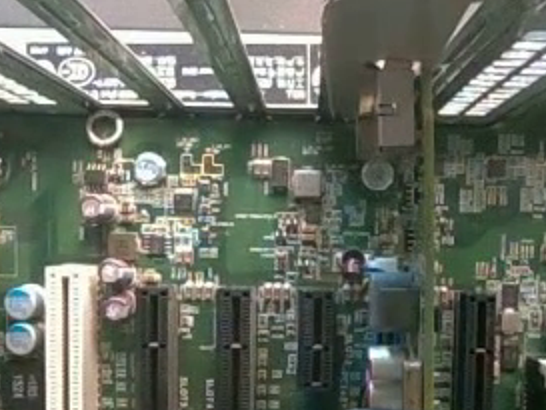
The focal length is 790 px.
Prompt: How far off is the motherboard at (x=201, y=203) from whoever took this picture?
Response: About 20.7 cm.

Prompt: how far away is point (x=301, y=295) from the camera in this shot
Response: 20.0 cm, roughly.

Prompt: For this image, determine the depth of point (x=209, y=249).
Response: I'd estimate 20.6 cm.

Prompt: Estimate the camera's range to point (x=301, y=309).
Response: Estimated at 20.0 cm.

